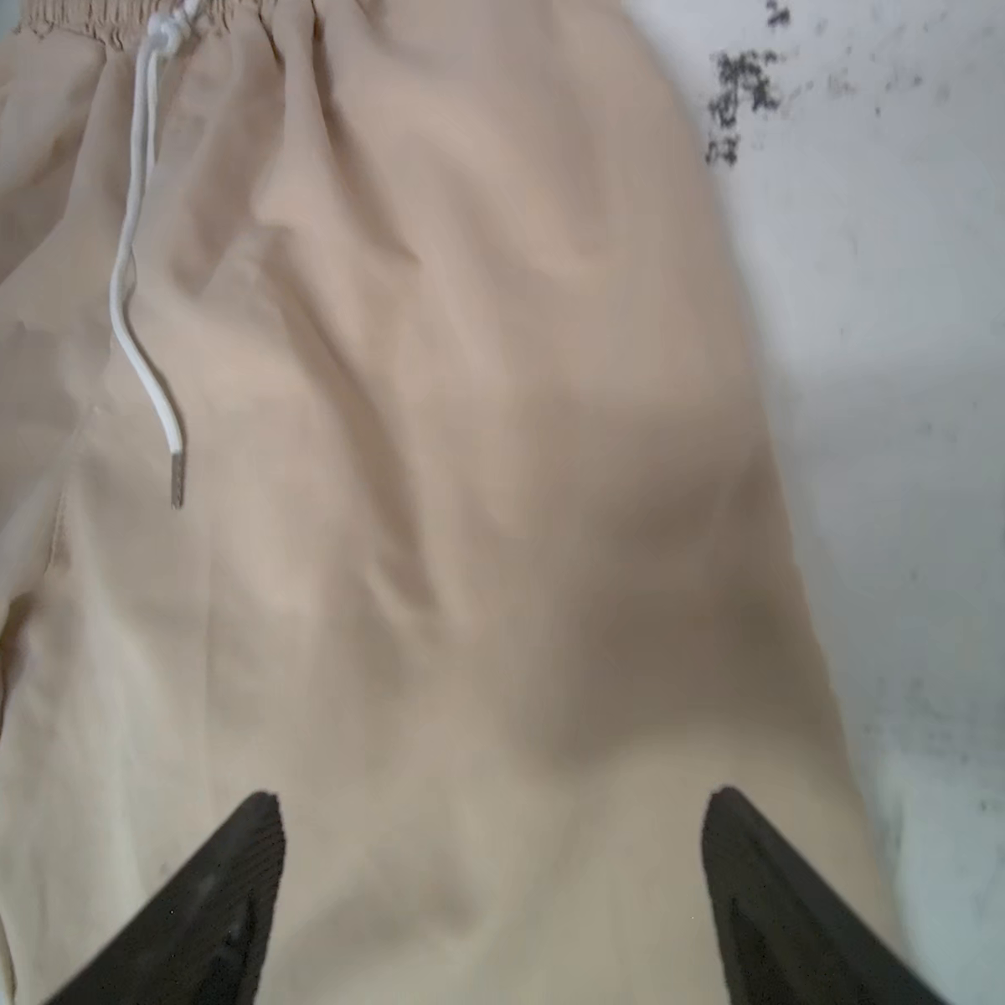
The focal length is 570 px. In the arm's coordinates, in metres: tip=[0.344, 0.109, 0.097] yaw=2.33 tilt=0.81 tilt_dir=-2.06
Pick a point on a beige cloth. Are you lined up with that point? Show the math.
Beige cloth: at (457, 619)
Spot straight below the gripper: (578, 751)
Offset right in the picture: about -0.036 m
Offset up in the picture: about 0.037 m
Picture right, in the arm's axes = (cos(yaw), sin(yaw)) = (cos(2.33), sin(2.33)) = (-0.688, 0.725)
Picture up, in the arm's axes = (-sin(yaw), cos(yaw)) = (-0.725, -0.688)
Move = offset right * picture right + offset up * picture up = -0.036 * (-0.688, 0.725) + 0.037 * (-0.725, -0.688) = (-0.002, -0.052) m
Target = tip + move = (0.344, 0.109) + (-0.002, -0.052) = (0.342, 0.057) m
Length of the move = sqrt((-0.002)^2 + (-0.052)^2) = 0.052 m
Lined up (within 0.02 m)? 0.052 >= 0.02, so no
